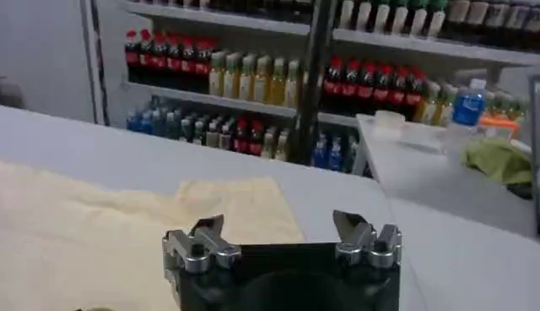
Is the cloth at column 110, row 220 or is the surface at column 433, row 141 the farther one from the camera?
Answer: The surface at column 433, row 141.
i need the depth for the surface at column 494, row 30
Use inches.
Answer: 44 in.
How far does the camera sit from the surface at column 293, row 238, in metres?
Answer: 0.37 m.
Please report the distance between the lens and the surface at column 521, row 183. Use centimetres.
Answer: 61 cm.
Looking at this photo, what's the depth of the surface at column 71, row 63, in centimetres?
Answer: 201 cm.
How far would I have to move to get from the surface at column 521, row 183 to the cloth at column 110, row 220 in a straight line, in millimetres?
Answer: 800 mm.
